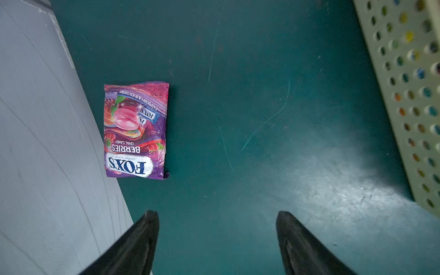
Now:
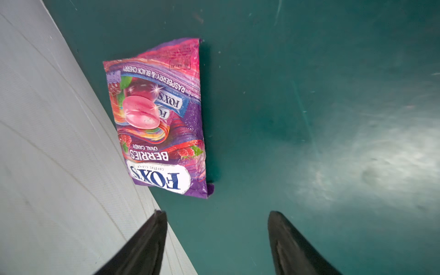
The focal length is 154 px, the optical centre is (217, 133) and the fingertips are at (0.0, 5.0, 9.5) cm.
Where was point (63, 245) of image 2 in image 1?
[40, 213]
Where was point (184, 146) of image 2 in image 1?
[152, 142]
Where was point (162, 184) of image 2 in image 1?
[132, 170]
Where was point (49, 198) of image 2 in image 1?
[36, 175]
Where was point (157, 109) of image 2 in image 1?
[138, 118]
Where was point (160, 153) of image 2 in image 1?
[135, 147]
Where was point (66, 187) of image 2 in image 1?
[50, 170]
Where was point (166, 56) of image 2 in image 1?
[149, 89]
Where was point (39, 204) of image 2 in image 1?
[28, 178]
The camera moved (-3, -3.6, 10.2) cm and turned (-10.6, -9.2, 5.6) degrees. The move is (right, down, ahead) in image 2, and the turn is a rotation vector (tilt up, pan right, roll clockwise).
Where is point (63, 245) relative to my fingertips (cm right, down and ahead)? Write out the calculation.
Match in image 1: (40, 213)
Lens distortion: small
Without the rotation = (40, 213) rotated by (10.6, 9.2, -5.6) degrees = (104, 184)
Shift in y = 184 − 245 = -61 px
Pixels from centre = 184 − 133 = 51 px
Depth = (focal length × move down − pixels from centre × move ahead) / shift = (154 × (-3.6) − 51 × 10.2) / (-61) = (-554.4 − 520.2) / (-61) = -1074.6 / (-61) = 17.6 cm
Right of the camera ≈ -17.6 cm
Down from the camera ≈ 12.1 cm
From the fingertips = (right, down, depth) − fingertips = (-17.6, 12.1, 17.6) − (0.0, 5.0, 9.5) = (-17.6, 7.1, 8.1) cm
Would the fingertips close on that exact spot? no
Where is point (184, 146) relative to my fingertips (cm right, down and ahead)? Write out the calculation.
Match in image 1: (152, 142)
Lens distortion: small
Without the rotation = (152, 142) rotated by (10.6, 9.2, -5.6) degrees = (179, 119)
Shift in y = 119 − 146 = -27 px
Pixels from centre = 119 − 133 = -14 px
Depth = (focal length × move down − pixels from centre × move ahead) / shift = (154 × (-3.6) − (-14) × 10.2) / (-27) = (-554.4 − (-142.8)) / (-27) = -411.6 / (-27) = 15.2 cm
Right of the camera = (x − centre x) × depth / focal length = (184 − 217) × 15.2 / 154 = -3.3 cm
Down from the camera = (y − centre y) × depth / focal length = (146 − 133) × 15.2 / 154 = 1.3 cm
From the fingertips = (right, down, depth) − fingertips = (-3.3, 1.3, 15.2) − (0.0, 5.0, 9.5) = (-3.3, -3.7, 5.7) cm
Would the fingertips close on that exact spot? no
